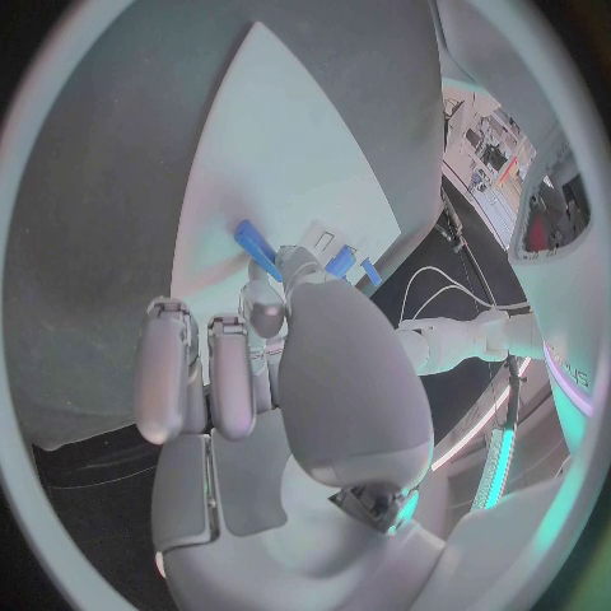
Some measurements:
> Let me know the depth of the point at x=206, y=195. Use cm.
8.1 cm from the camera.
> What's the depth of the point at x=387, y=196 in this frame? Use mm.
About 192 mm from the camera.
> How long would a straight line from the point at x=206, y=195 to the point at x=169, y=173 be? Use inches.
Straight line: 0.9 in.
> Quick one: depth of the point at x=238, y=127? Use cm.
The camera is 6.5 cm from the point at x=238, y=127.
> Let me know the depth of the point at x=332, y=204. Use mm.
The camera is 148 mm from the point at x=332, y=204.
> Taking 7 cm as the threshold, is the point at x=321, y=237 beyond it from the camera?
yes
